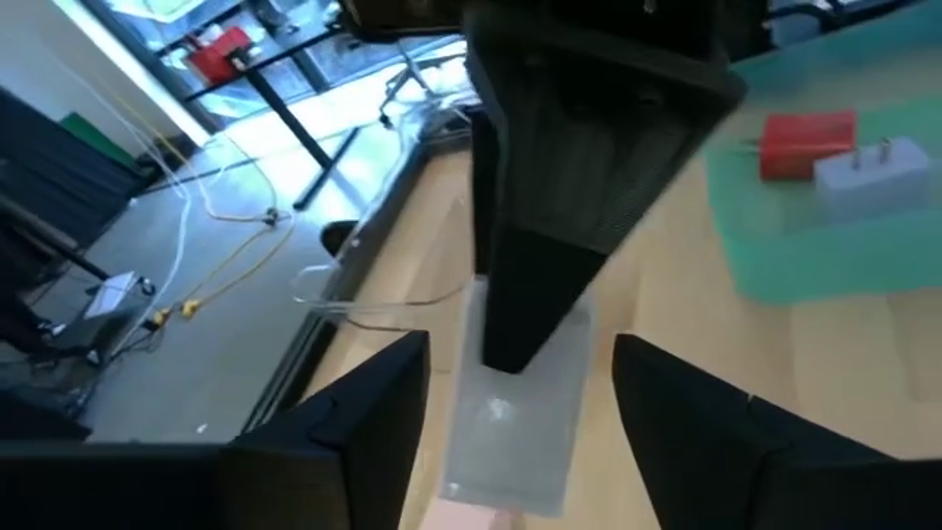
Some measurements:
Figure out whether the red block @ (802, 137) lies left or right of the hand.

right

From the fingertips, how far forward (along the gripper axis) is the red block @ (802, 137)?

255 mm

To aim at the red block @ (802, 137), must I shift up or down in what my camera sees?

up

